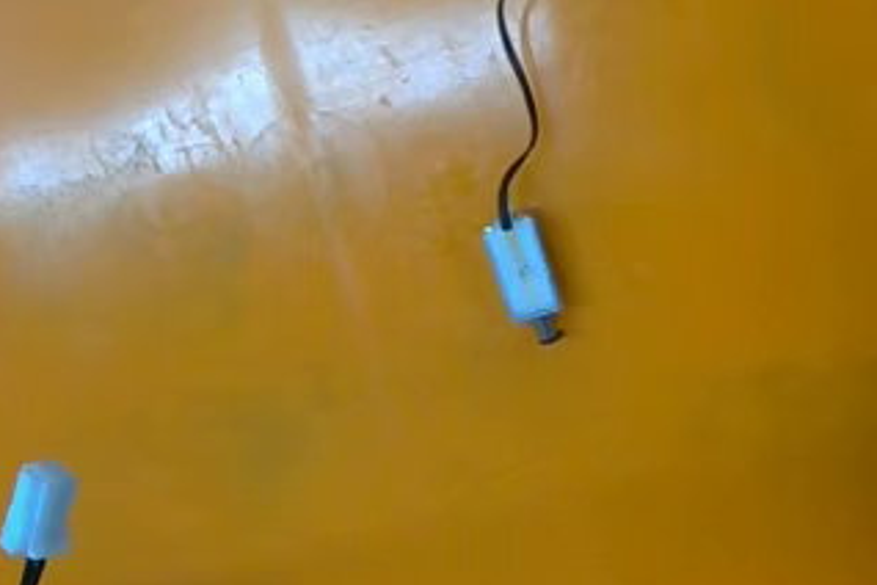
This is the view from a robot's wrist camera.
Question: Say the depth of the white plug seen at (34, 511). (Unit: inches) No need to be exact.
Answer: roughly 10 inches

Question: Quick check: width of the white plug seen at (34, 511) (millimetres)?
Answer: roughly 15 millimetres

